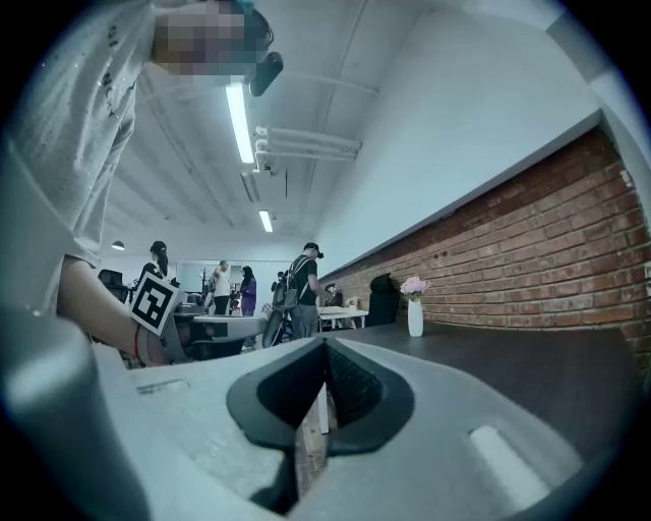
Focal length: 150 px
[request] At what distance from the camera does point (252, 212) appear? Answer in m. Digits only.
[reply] 4.235
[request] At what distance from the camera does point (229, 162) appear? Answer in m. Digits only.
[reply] 2.391
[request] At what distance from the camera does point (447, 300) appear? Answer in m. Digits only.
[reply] 0.856
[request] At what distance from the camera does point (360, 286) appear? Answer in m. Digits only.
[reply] 2.244
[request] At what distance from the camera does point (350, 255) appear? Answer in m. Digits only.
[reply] 2.247
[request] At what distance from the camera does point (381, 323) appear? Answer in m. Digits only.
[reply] 1.317
